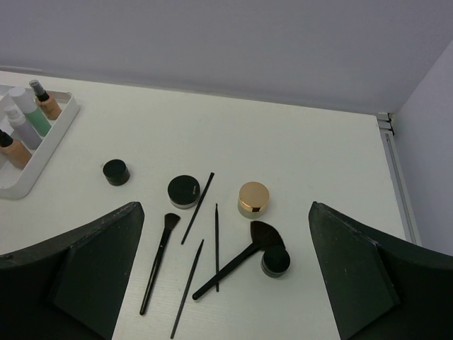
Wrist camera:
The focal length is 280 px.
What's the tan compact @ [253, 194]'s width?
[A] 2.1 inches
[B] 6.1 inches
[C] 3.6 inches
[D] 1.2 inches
[A] 2.1 inches
